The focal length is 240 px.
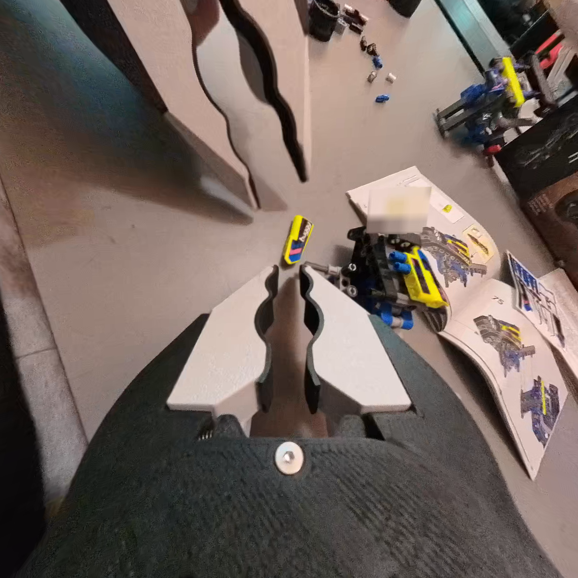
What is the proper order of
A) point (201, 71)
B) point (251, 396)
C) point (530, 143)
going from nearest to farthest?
point (251, 396) < point (201, 71) < point (530, 143)

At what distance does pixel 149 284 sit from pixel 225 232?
0.053 metres

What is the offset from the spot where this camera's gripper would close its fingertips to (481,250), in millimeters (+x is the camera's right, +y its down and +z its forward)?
(167, -19, 57)

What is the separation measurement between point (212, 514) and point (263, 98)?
0.639ft

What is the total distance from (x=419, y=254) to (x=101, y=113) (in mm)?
211

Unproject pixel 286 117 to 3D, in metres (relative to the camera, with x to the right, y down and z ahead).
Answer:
(-0.001, -0.093, 0.132)

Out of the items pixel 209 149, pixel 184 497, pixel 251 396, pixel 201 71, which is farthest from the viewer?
pixel 201 71

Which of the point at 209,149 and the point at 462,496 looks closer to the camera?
the point at 462,496

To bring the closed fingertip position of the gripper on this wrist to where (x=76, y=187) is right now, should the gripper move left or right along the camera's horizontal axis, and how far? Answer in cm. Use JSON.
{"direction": "left", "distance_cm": 11.4}

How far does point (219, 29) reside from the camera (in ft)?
0.667

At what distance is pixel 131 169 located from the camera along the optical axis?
14.4 cm

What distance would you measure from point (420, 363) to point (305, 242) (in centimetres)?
11.0

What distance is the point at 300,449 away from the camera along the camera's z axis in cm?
5.1

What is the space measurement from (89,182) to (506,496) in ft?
0.660

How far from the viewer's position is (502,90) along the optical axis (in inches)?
9.39

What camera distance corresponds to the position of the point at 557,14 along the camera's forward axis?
288mm

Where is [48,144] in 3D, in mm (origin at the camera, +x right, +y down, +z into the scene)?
(-130, -78, 131)

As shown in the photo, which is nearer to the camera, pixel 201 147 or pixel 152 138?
pixel 201 147

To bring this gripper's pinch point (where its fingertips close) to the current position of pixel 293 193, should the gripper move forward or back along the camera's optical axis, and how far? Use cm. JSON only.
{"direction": "forward", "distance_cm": 3.0}

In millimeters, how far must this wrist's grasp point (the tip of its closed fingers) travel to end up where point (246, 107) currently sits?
137

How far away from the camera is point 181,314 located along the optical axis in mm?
132

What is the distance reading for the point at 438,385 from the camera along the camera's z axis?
6.8 cm

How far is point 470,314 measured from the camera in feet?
0.667

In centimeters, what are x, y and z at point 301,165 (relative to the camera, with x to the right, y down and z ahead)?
(0.7, -7.6, 14.8)

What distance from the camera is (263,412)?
13.2 centimetres

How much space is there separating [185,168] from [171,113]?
0.049 m

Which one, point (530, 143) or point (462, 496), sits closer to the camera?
point (462, 496)
